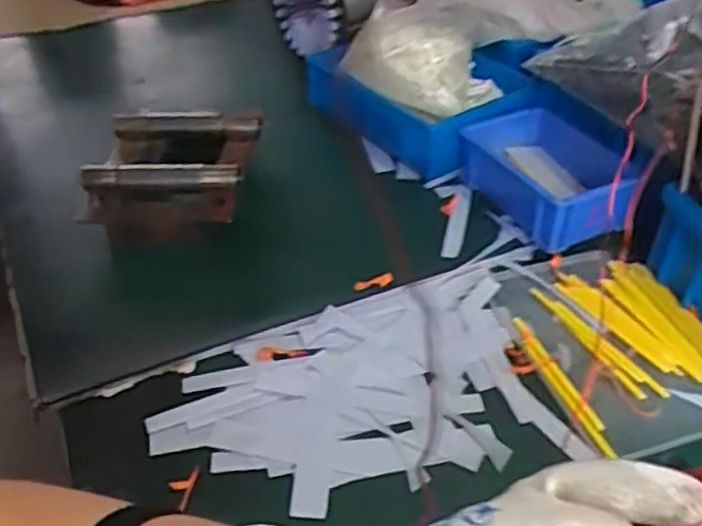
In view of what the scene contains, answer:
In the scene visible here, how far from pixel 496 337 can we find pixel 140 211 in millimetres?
316

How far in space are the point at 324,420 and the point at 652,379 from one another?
0.232m

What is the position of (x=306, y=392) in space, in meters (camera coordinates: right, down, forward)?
(-0.031, 0.089, 0.511)

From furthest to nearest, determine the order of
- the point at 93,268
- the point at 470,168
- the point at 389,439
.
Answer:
the point at 470,168 → the point at 93,268 → the point at 389,439

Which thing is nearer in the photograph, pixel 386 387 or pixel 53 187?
pixel 386 387

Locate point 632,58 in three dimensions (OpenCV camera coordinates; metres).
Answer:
(0.224, -0.163, 0.592)

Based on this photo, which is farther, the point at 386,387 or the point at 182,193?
the point at 182,193

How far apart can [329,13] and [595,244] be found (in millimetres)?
404

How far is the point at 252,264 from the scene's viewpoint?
629 mm

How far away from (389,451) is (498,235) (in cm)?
23.5

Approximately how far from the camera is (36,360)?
1.771 ft

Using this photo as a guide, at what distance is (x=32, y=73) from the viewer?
946 millimetres

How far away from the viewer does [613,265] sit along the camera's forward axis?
2.003 feet

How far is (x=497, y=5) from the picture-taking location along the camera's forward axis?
76.4 cm

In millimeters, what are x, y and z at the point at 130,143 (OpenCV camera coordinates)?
(-211, -115, 714)

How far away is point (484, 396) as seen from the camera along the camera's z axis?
0.517 meters

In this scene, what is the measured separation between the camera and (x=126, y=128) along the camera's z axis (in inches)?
28.24

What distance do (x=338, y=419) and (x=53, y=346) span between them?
0.742ft

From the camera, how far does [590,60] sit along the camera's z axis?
0.623 meters

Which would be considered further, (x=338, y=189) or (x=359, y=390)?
(x=338, y=189)

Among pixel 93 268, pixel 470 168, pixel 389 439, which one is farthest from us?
pixel 470 168

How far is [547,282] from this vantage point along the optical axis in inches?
23.72
